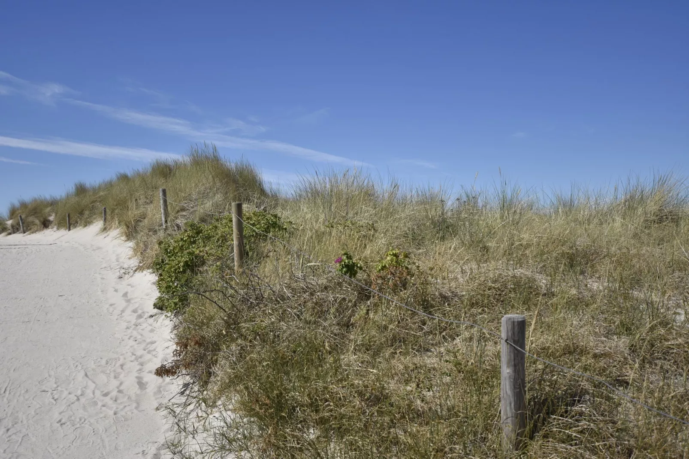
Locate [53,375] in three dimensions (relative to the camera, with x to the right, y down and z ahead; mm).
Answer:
(-3663, 1841, 5531)

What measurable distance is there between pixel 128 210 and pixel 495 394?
14.8m

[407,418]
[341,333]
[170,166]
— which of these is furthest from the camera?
[170,166]

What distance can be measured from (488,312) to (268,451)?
100 inches

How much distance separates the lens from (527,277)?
5156 mm

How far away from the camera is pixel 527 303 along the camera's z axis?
474cm

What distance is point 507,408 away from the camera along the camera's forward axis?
2742mm

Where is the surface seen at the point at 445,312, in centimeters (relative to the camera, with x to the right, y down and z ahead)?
(106, 88, 463)

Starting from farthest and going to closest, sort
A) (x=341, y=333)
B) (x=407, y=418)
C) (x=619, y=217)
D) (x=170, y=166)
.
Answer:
1. (x=170, y=166)
2. (x=619, y=217)
3. (x=341, y=333)
4. (x=407, y=418)

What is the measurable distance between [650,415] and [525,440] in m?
0.83

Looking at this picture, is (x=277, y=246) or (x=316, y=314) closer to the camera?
(x=316, y=314)

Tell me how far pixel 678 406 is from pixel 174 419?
423cm

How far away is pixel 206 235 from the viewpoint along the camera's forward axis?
8.10 meters

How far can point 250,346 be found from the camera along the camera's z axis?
14.6 ft

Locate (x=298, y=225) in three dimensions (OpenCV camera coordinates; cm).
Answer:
(-88, -8, 841)

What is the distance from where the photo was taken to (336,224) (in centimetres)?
765

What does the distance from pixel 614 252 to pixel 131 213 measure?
42.5 ft

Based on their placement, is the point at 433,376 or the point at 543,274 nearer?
the point at 433,376

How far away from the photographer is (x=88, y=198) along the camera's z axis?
2125cm

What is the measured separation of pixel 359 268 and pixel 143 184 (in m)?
12.4

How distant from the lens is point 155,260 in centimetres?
877

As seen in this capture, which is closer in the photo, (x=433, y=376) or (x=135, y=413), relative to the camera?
(x=433, y=376)

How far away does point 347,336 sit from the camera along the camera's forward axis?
171 inches
